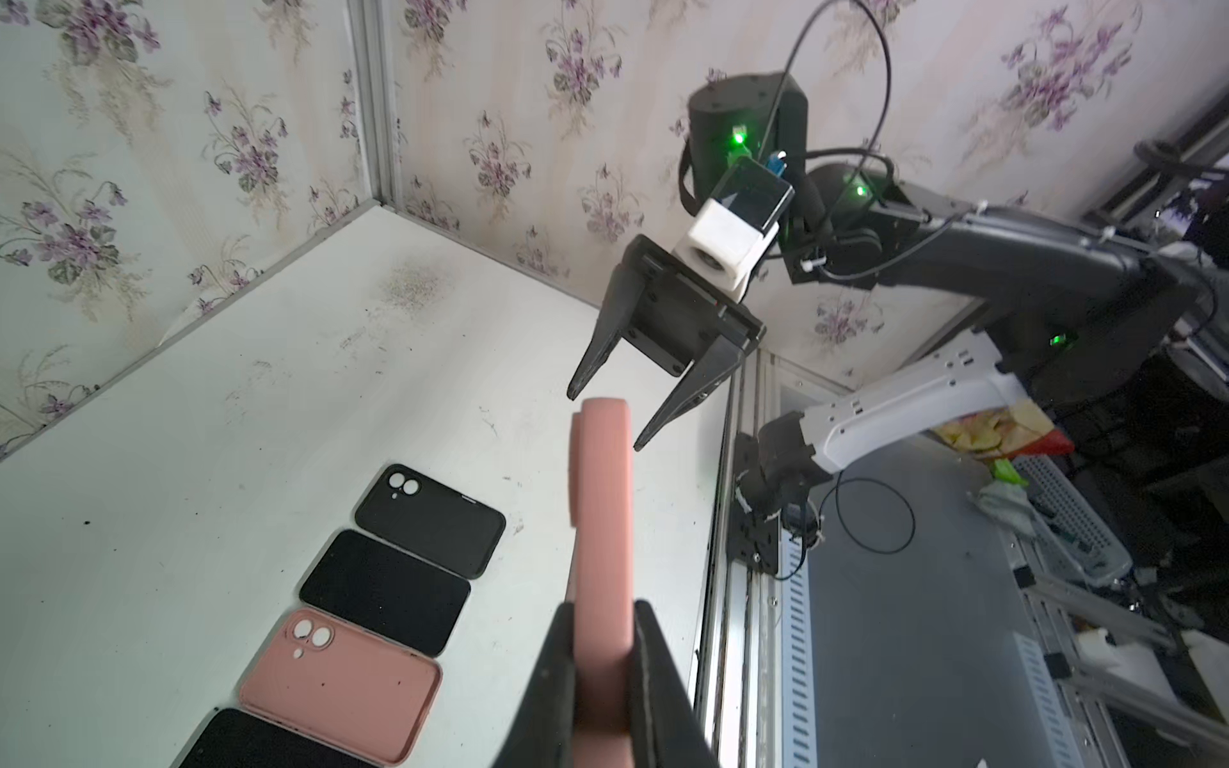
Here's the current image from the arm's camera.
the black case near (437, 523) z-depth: 48.5 cm.
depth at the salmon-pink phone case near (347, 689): 38.1 cm.
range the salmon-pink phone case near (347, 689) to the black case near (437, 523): 15.2 cm.
